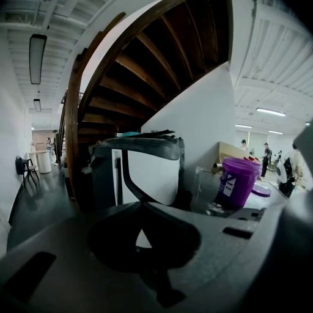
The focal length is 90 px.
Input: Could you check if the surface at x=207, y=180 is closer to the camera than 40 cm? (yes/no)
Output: No
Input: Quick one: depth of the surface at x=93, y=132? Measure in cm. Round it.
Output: Its depth is about 124 cm.
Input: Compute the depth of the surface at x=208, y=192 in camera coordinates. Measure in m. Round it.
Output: I'd say 0.40 m.
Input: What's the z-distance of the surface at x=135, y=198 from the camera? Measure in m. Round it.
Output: Roughly 0.50 m from the viewpoint.
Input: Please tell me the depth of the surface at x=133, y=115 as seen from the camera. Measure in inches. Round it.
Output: 57 in, roughly.
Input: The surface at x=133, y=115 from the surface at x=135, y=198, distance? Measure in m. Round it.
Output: That's roughly 1.36 m.
